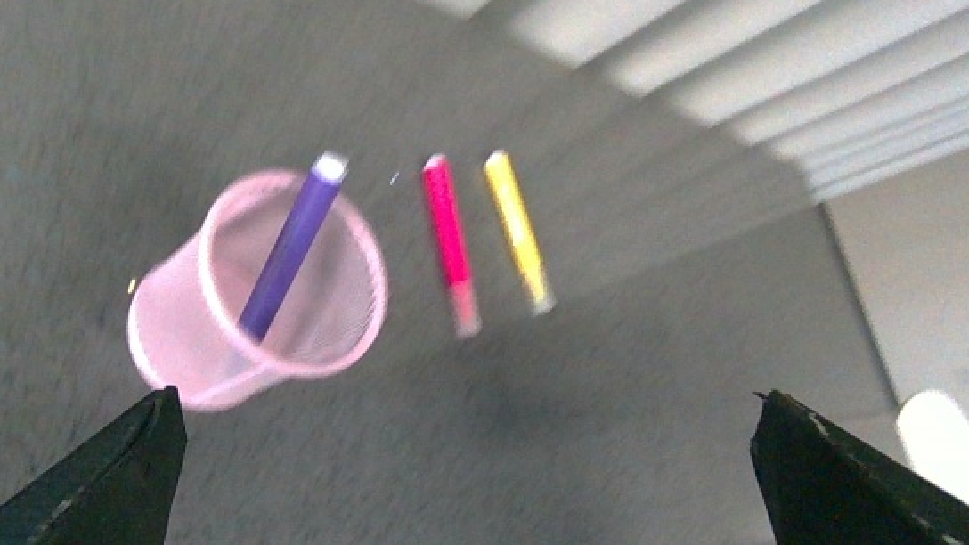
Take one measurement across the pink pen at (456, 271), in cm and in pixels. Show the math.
Physical size ≈ 14.2 cm
Edge pixels: (433, 157), (469, 335)
Size in pixels = √((469 − 433)² + (335 − 157)²) = 182 px
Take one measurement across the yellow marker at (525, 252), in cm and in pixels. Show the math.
Physical size ≈ 14.1 cm
Edge pixels: (493, 154), (545, 311)
Size in pixels = √((545 − 493)² + (311 − 154)²) = 165 px
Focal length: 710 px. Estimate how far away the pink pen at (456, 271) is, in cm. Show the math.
Distance = focal length × physical size / size in pixels = 710 × 14.2 / 182 = 55.4 cm
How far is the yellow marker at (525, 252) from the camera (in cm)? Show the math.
Distance = focal length × physical size / size in pixels = 710 × 14.1 / 165 = 60.7 cm
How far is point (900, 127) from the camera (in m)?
1.00
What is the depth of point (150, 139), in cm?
40.1
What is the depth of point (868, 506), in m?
0.08
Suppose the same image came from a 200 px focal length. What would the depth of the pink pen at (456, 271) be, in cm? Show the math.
Distance = focal length × physical size / size in pixels = 200 × 14.2 / 182 = 15.6 cm
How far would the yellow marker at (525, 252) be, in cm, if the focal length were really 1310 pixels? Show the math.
Distance = focal length × physical size / size in pixels = 1310 × 14.1 / 165 = 111.9 cm
